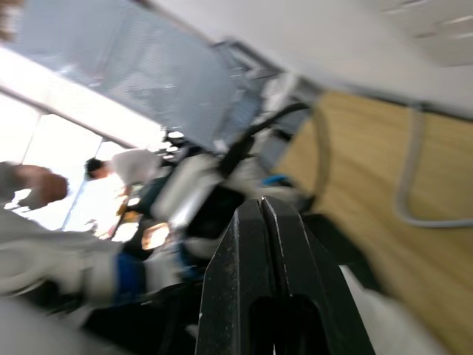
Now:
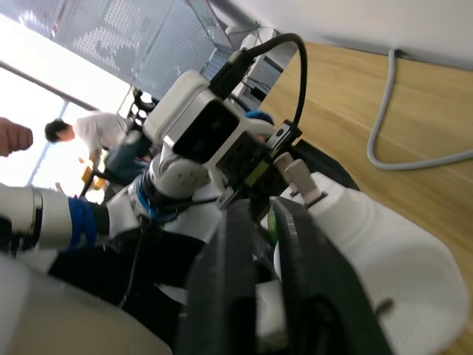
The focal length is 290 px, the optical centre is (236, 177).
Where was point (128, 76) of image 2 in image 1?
[158, 118]
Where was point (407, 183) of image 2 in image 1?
[441, 243]
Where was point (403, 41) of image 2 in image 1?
[426, 96]
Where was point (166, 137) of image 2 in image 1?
moved
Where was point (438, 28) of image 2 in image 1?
[460, 91]
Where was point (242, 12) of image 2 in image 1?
[266, 59]
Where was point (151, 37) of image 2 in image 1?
[180, 82]
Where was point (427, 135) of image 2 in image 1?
[458, 194]
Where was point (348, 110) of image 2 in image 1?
[375, 161]
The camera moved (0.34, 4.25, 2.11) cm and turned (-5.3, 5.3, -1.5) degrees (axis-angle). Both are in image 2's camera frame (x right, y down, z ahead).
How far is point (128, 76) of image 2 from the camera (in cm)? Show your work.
In image 1: (158, 118)
Lens distortion: small
Without the rotation = (158, 118) rotated by (5.3, -5.3, 1.5) degrees = (128, 85)
Shift in y = 85 − 76 = 9 px, too small to triangulate
Depth ≈ 142.1 cm
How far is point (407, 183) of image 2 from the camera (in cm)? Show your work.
In image 1: (441, 243)
Lens distortion: small
Without the rotation = (441, 243) rotated by (5.3, -5.3, 1.5) degrees = (399, 217)
Shift in y = 217 − 183 = 34 px
Pixels from centre = 217 − 177 = 40 px
Depth = (focal length × move down − pixels from centre × move ahead) ÷ shift = (290 × 4.25 − 40 × 2.11) ÷ 34 = (1232.5 − 84.4) ÷ 34 = 1148.1 ÷ 34 = 33.8 cm
